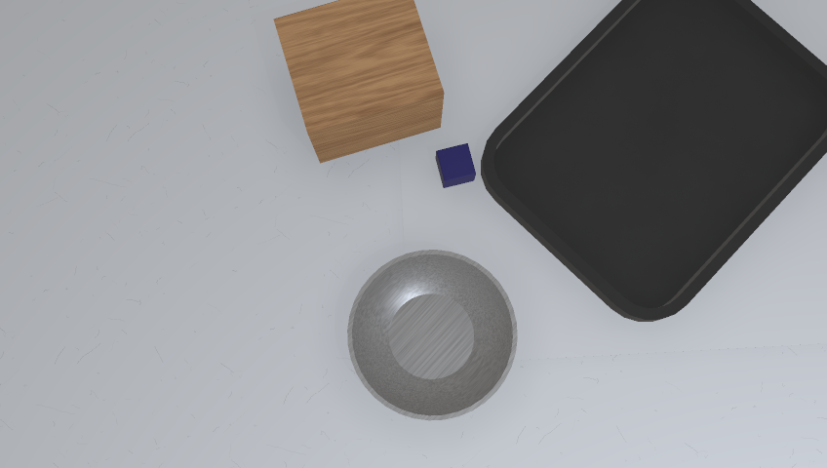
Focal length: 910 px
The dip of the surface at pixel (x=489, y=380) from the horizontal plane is 61 degrees.
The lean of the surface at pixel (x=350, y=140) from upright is 0 degrees.
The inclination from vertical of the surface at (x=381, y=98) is 90 degrees.
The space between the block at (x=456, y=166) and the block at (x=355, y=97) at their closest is 2 cm.
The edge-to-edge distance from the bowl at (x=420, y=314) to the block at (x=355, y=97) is 8 cm.
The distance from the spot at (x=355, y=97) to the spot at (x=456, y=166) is 9 cm.
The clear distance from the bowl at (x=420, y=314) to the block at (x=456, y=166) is 5 cm.
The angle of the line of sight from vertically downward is 10 degrees.
